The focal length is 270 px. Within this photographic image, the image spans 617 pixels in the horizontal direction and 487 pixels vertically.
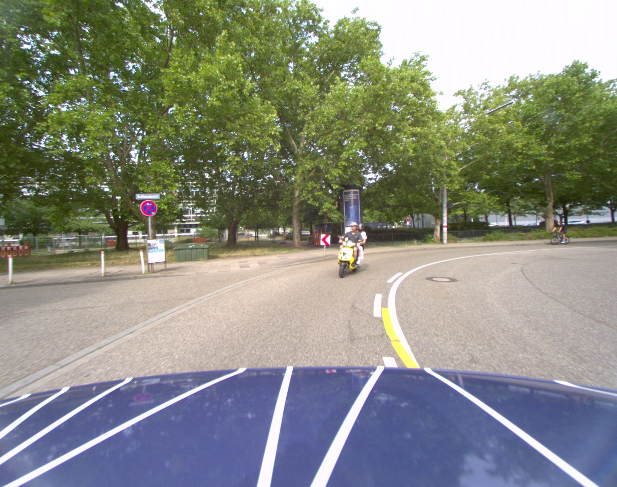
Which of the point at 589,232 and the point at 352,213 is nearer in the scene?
the point at 352,213

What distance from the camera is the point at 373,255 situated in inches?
605

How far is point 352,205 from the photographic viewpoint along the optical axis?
58.5 ft

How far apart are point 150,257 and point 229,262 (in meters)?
5.55

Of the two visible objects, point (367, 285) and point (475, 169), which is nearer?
point (367, 285)

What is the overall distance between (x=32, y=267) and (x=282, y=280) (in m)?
13.6

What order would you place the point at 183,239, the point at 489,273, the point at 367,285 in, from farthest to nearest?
the point at 183,239
the point at 489,273
the point at 367,285

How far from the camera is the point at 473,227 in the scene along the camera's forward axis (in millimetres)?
31626

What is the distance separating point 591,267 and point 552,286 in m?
4.66

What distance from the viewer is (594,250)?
620 inches

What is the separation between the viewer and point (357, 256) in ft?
29.0

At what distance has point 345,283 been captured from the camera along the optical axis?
8.14 metres

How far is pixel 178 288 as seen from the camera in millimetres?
7784

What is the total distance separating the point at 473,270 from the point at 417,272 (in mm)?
2121

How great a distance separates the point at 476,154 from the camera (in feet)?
80.7

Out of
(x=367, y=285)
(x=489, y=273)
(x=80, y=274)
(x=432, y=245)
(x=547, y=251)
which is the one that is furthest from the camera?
(x=432, y=245)

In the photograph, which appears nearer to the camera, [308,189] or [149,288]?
[149,288]

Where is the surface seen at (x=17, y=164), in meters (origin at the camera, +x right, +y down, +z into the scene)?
(-13.43, -3.66, 11.31)

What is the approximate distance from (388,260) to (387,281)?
17.1 feet

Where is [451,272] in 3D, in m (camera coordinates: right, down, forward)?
(4.96, 0.98, 9.81)

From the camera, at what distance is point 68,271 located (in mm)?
11687

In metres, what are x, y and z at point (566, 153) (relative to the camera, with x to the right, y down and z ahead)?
(19.85, -7.06, 21.98)

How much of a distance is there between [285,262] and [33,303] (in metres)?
8.38
